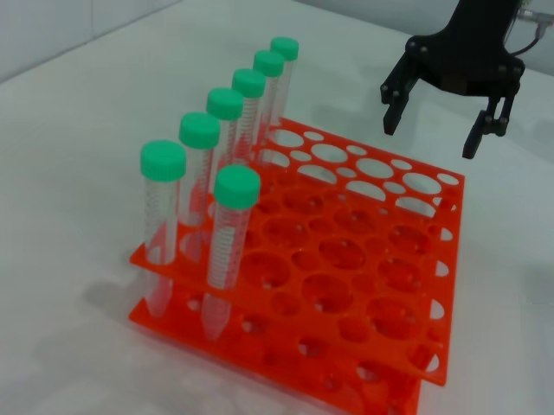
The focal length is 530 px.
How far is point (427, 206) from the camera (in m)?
0.454
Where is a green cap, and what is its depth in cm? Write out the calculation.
Location: (162, 157)
Endpoints: (141, 161), (185, 161)
Size in pixels = 185 - 141 = 44 px
Physical size ~ 2.0 cm
Depth = focal length * physical size / size in pixels = 530 * 2.0 / 44 = 24.1 cm
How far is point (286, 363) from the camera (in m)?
0.298
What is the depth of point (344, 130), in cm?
54.6
